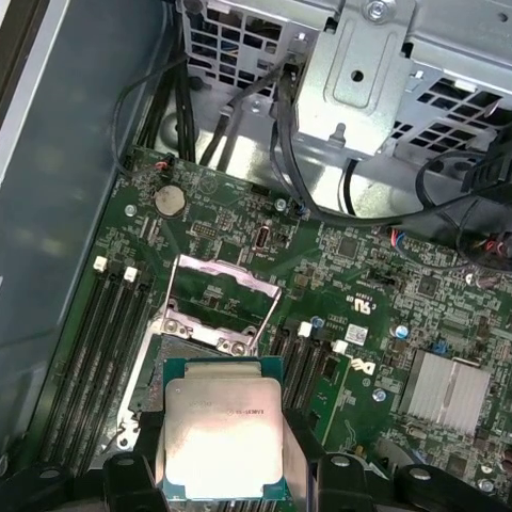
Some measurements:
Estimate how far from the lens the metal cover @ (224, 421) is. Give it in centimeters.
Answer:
The z-distance from the camera to the metal cover @ (224, 421) is 15.0 centimeters.
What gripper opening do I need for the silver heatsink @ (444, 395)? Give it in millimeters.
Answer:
The span of the silver heatsink @ (444, 395) from edge to edge is 46 millimeters.
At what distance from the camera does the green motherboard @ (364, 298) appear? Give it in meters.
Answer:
Relative to the camera, the green motherboard @ (364, 298) sits at a depth of 0.280 meters.
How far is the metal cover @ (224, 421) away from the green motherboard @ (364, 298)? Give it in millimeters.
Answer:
The estimated distance from the green motherboard @ (364, 298) to the metal cover @ (224, 421) is 168 millimeters.
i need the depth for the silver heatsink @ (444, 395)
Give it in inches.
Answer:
Looking through the camera, the silver heatsink @ (444, 395) is about 10.5 inches away.
